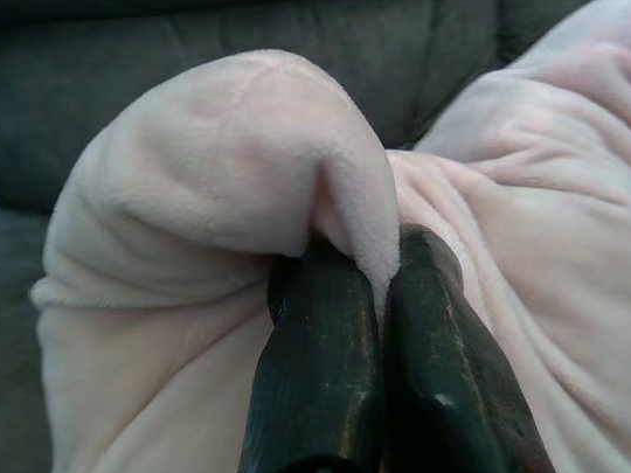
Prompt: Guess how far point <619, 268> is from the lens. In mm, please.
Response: 109 millimeters

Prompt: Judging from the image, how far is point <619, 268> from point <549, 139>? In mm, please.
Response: 48 millimeters

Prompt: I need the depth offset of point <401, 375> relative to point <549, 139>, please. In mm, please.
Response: -79 millimeters

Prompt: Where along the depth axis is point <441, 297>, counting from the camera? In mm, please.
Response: 66 millimeters

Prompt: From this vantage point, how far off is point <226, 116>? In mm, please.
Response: 75 millimeters

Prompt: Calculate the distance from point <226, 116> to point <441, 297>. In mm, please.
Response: 43 millimeters

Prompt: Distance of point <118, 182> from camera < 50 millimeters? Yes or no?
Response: No

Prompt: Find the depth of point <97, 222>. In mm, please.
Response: 89 millimeters

